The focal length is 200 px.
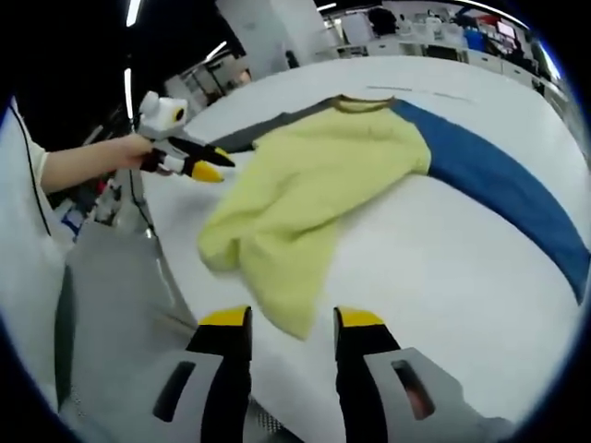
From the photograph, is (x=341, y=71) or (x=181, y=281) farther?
(x=341, y=71)

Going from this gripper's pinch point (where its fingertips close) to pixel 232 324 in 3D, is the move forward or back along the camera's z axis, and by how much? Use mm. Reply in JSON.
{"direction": "back", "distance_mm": 45}

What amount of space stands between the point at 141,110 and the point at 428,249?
397mm

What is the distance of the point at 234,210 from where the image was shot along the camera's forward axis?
0.216 m

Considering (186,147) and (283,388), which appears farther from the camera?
(186,147)

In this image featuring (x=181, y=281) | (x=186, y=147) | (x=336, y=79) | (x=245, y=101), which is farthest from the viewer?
(x=245, y=101)

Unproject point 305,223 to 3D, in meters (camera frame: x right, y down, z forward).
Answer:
(0.011, 0.001, 0.165)

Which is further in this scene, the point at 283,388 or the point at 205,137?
the point at 205,137

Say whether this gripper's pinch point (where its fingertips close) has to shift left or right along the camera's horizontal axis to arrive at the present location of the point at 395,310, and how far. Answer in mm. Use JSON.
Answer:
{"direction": "right", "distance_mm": 64}

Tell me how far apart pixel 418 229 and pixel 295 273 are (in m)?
0.114

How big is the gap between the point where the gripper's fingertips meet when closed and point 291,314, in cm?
2.4

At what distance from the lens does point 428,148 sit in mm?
185

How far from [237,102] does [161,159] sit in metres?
0.811

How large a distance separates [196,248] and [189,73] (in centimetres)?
636.0

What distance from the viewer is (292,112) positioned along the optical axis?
1.400 ft

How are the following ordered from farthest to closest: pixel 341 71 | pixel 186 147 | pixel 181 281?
pixel 341 71 > pixel 186 147 > pixel 181 281

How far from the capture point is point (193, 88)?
4.250 metres

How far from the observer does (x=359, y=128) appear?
263mm

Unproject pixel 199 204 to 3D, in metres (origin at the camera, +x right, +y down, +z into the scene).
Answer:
(-0.165, -0.032, 0.325)

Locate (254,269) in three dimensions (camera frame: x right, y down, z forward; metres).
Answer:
(-0.030, 0.039, 0.153)

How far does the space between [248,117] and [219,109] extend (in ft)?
2.193

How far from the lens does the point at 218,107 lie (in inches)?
43.74

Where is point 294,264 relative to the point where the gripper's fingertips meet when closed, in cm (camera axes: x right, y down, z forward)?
(-1.0, -2.2, 2.7)

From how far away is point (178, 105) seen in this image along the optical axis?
0.745 ft

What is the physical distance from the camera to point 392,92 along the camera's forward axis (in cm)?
32.1

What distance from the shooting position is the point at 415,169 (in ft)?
0.572
